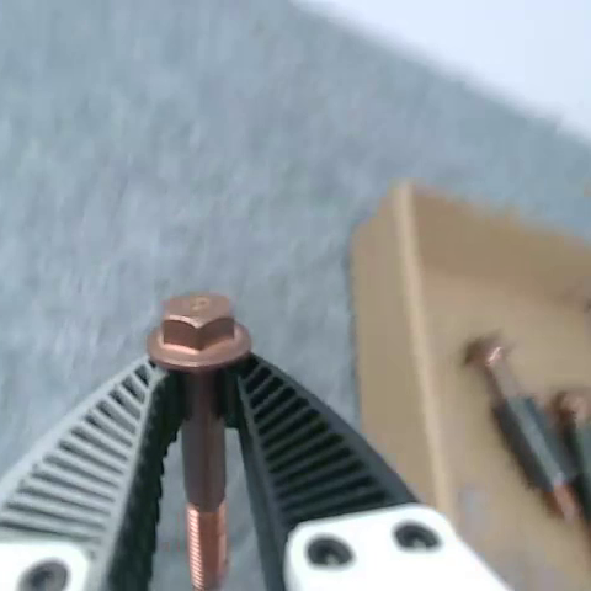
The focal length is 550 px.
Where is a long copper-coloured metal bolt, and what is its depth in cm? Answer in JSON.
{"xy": [523, 425], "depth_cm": 20.6}
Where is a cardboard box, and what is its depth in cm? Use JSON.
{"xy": [447, 273], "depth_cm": 24.3}
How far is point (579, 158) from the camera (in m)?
0.310
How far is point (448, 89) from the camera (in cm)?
29.7
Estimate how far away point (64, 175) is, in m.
0.200
